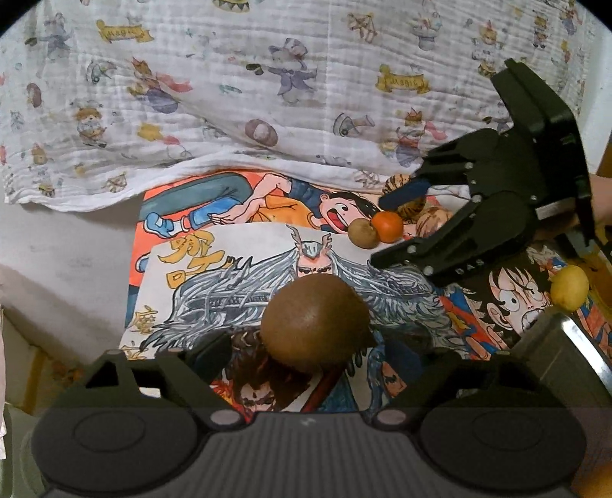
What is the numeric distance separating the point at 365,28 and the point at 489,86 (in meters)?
0.193

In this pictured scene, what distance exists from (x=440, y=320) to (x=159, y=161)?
34.0cm

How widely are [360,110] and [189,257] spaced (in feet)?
0.771

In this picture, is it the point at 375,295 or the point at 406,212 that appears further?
the point at 406,212

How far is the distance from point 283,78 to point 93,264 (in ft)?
1.406

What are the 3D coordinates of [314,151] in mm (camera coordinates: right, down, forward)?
(6, -131, 309)

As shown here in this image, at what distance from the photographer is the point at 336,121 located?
0.286 m

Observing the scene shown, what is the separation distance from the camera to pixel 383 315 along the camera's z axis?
216mm

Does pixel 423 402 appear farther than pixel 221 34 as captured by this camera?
No

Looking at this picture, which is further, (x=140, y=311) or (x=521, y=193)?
(x=140, y=311)

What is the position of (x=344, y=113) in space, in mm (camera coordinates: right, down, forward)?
(39, -167, 279)

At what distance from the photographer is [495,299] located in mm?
245

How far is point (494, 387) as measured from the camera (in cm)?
6.4

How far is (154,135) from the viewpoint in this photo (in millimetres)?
268

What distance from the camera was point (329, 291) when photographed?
0.504 ft

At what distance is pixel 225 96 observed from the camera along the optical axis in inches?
9.87

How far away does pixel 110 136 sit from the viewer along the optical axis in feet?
0.796

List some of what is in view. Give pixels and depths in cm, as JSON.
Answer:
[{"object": "big brown kiwi", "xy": [314, 324], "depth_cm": 13.9}]
